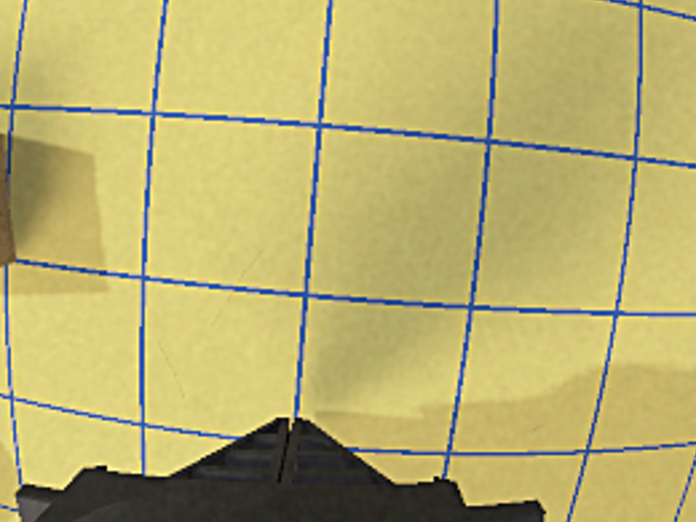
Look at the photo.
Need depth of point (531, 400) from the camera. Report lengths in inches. around 7.0 in
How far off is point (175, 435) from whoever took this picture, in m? around 0.176 m
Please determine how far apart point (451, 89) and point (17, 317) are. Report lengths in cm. around 15.4 cm
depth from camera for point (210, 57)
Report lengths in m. around 0.157 m
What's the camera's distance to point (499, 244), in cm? around 16.8 cm
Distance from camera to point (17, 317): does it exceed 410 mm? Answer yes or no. no
